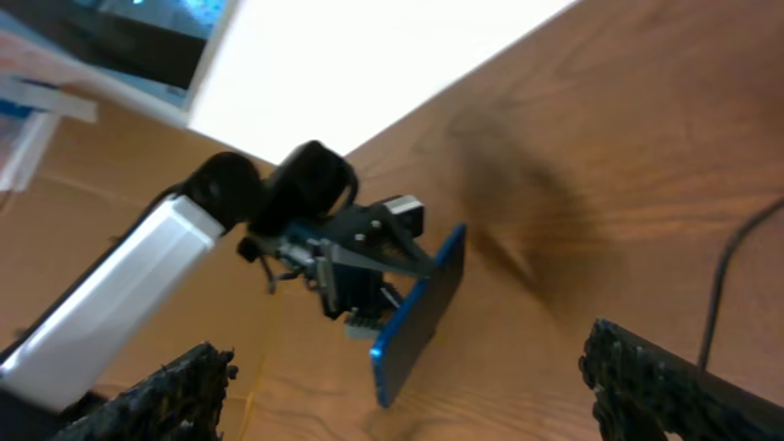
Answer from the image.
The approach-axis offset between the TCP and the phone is 17 cm.
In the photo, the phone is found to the right of the gripper.
